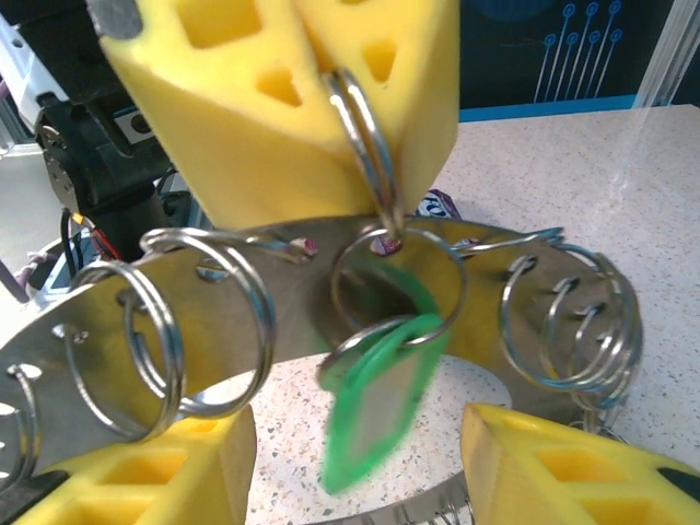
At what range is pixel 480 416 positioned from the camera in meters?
0.081

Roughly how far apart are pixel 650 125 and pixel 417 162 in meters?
0.731

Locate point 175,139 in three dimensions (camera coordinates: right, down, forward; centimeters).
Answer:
(-2.4, -1.8, 5.9)

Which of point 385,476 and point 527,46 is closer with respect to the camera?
point 385,476

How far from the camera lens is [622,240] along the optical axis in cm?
41.8

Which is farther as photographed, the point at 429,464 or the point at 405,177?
the point at 429,464

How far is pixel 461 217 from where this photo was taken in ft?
1.490

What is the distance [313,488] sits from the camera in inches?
9.78

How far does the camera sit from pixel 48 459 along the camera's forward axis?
74mm

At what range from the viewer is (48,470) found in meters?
0.065

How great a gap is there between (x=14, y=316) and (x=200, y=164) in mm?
400

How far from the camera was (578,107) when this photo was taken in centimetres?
70.4

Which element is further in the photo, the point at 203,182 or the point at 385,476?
the point at 385,476

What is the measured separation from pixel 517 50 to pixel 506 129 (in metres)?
0.145

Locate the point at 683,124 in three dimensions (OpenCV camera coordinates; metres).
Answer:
(0.484, -0.209, 0.619)

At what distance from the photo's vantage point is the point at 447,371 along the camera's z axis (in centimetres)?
30.7

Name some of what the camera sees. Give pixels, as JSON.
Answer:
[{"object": "green key", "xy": [377, 410]}, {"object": "keyring", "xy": [385, 435]}]

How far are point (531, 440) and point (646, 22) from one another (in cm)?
83.4
